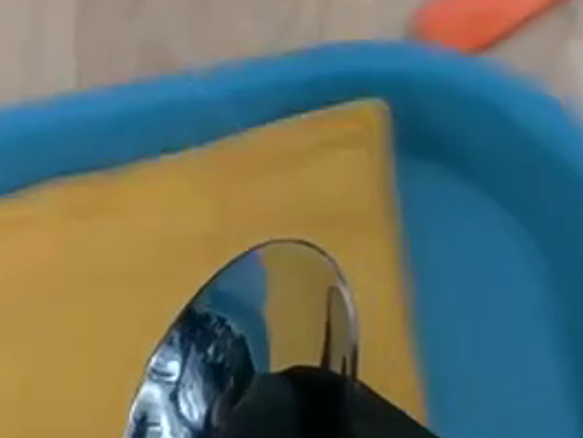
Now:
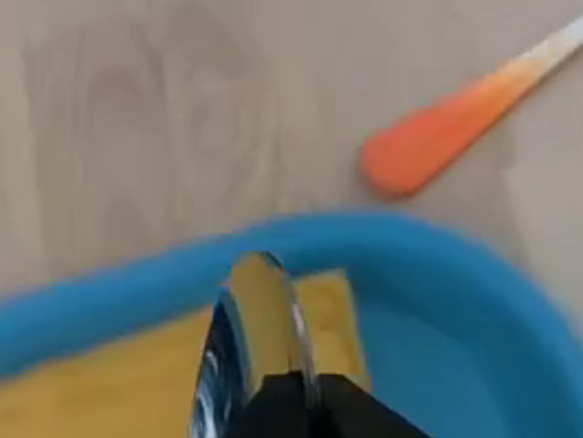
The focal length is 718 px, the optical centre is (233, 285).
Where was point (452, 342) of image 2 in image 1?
[494, 200]
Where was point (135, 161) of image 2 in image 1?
[179, 4]
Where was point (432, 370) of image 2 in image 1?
[468, 228]
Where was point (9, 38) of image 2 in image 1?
out of view
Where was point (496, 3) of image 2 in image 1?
out of view
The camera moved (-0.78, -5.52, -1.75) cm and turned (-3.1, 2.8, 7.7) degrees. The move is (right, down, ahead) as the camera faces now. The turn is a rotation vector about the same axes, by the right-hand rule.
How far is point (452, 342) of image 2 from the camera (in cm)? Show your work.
Match in image 1: (494, 200)
Lens distortion: small
Corrected for the turn = (494, 200) rotated by (3.1, -2.8, -7.7) degrees = (441, 130)
Shift in y = 130 - 342 = -212 px
Pixels from centre = 130 - 285 = -155 px
Depth = (focal length * move down - pixels from centre * move ahead) / shift = (718 * (-5.52) - (-155) * (-1.75)) / (-212) = (-3963.36 - 271.25) / (-212) = -4234.61 / (-212) = 20.0 cm
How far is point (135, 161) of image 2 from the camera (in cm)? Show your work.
Match in image 1: (179, 4)
Lens distortion: small
Corrected for the turn = (179, 4) rotated by (3.1, -2.8, -7.7) degrees = (101, -31)
Shift in y = -31 - 161 = -192 px
Pixels from centre = -31 - 285 = -316 px
Depth = (focal length * move down - pixels from centre * move ahead) / shift = (718 * (-5.52) - (-316) * (-1.75)) / (-192) = (-3963.36 - 553) / (-192) = -4516.36 / (-192) = 23.5 cm
